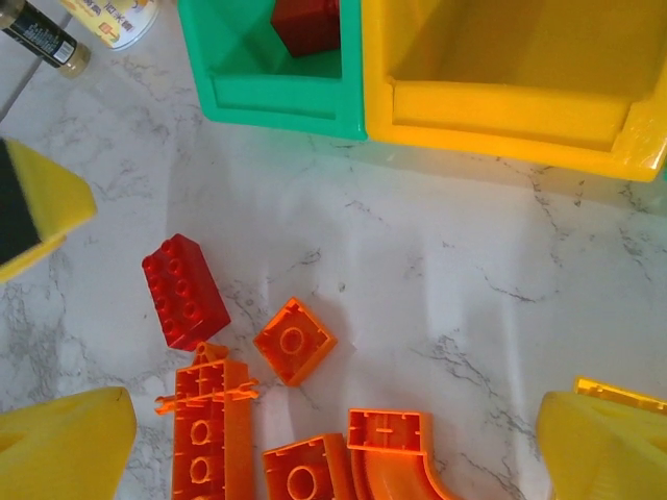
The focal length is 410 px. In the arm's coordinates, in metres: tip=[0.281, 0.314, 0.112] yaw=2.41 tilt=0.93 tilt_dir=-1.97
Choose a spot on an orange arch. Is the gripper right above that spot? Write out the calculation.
Orange arch: pixel (391, 463)
Where the gripper would land: (420, 424)
Offset right in the image ≈ -0.014 m
Offset up in the image ≈ -0.014 m
Image right, in the arm's axes = (cos(yaw), sin(yaw)) = (cos(2.41), sin(2.41)) = (-0.744, 0.668)
Image up, in the arm's axes = (-sin(yaw), cos(yaw)) = (-0.668, -0.744)
Move = offset right · image right + offset up · image up = -0.014 · (-0.744, 0.668) + (-0.014) · (-0.668, -0.744) = (0.020, 0.001) m
Goal = tip + move = (0.281, 0.314) + (0.020, 0.001) = (0.301, 0.315) m
Length of the move = √(0.020² + 0.001²) = 0.02002 m
Lined up (within 0.02 m)? 0.02002 ≥ 0.02, so no
